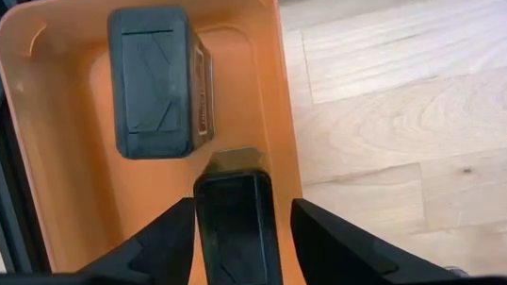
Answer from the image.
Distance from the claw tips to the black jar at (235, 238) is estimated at 11 mm.
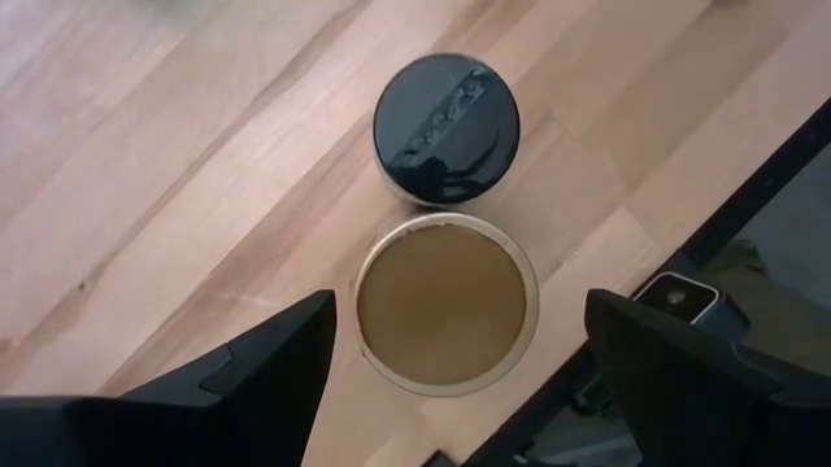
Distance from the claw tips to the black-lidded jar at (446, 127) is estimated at 54 mm.
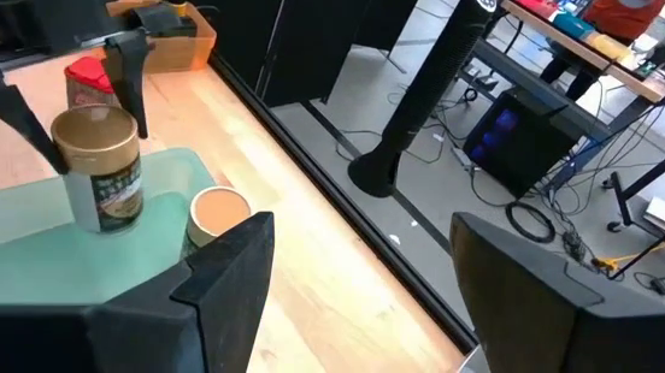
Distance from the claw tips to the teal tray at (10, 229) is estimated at 404 mm.
